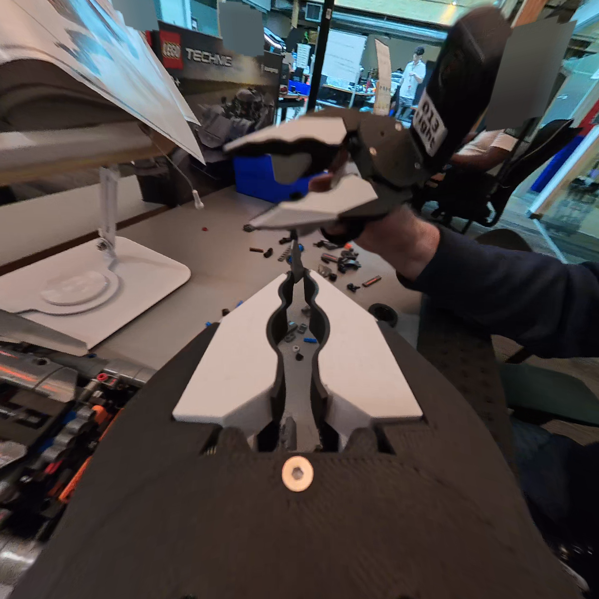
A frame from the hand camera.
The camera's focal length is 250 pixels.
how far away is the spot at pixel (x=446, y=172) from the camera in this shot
160.8 cm
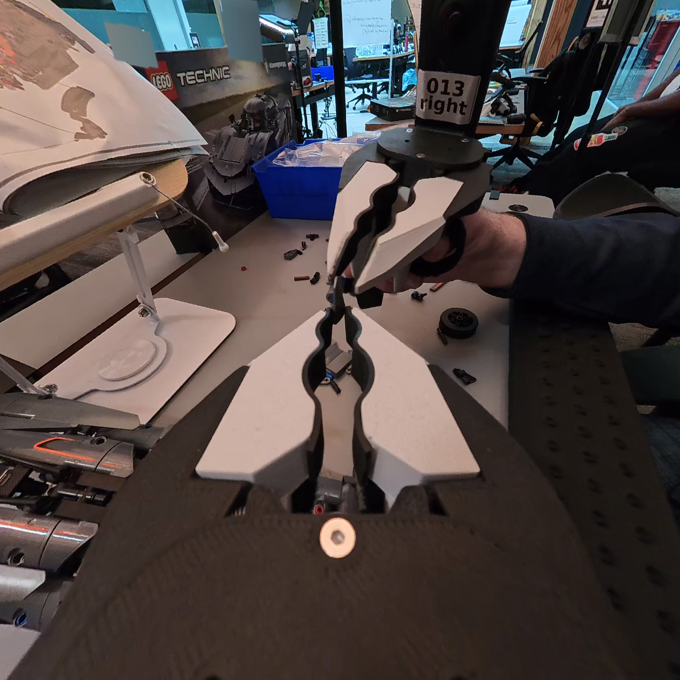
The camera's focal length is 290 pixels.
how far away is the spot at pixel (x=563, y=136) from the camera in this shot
171.2 cm
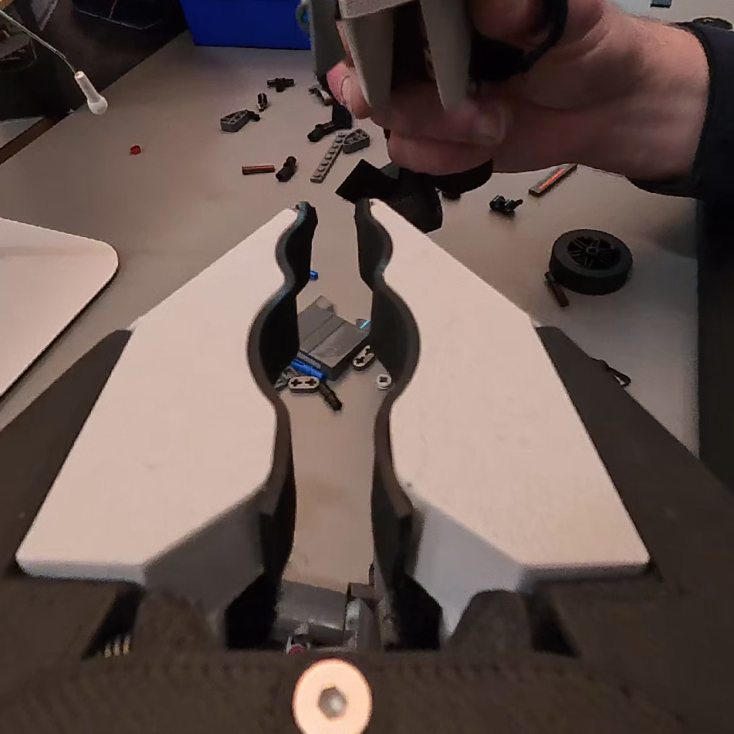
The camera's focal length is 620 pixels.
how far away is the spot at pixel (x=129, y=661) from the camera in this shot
5.5 cm
